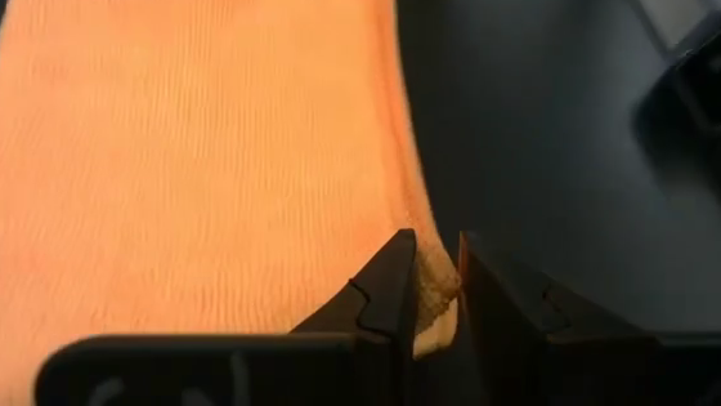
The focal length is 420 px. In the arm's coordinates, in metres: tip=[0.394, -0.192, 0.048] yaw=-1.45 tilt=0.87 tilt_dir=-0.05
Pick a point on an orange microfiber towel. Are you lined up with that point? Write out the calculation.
Orange microfiber towel: pixel (205, 181)
Where the gripper would land if it went straight down: (405, 291)
Error right in the picture ≈ -0.073 m
Error up in the picture ≈ 0.034 m
Picture right, in the arm's axes = (cos(yaw), sin(yaw)) = (cos(-1.45), sin(-1.45)) = (0.121, -0.993)
Picture up, in the arm's axes = (-sin(yaw), cos(yaw)) = (0.993, 0.121)
Move = error right × picture right + error up × picture up = -0.073 × (0.121, -0.993) + 0.034 × (0.993, 0.121) = (0.025, 0.077) m
Goal = tip + move = (0.394, -0.192) + (0.025, 0.077) = (0.419, -0.115) m
Length of the move = √(0.025² + 0.077²) = 0.081 m
Lined up (within 0.02 m)? 0.081 ≥ 0.02, so no
